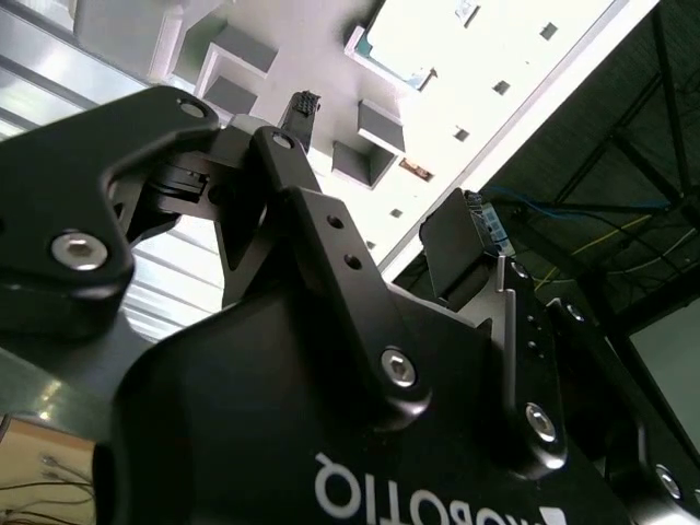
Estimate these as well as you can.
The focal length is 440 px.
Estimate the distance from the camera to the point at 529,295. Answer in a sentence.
The range from the camera to the point at 529,295 is 11.4 cm.
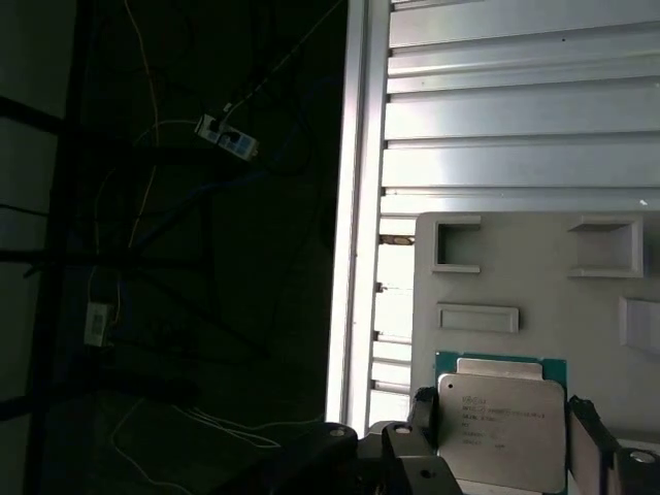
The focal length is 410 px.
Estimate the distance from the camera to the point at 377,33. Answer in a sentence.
The range from the camera to the point at 377,33 is 32.3 cm.
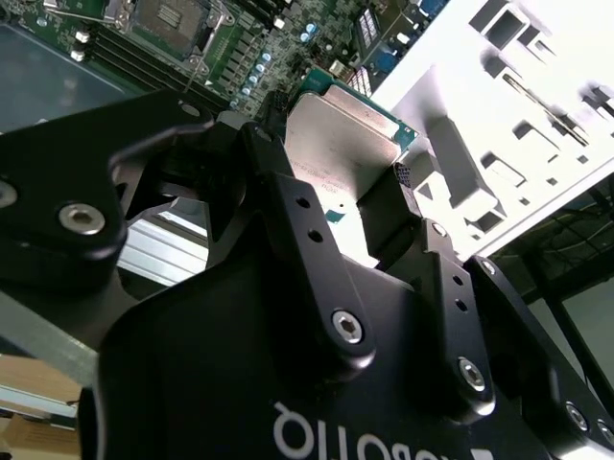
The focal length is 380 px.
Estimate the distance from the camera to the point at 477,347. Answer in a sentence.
The range from the camera to the point at 477,347 is 8.5 cm.
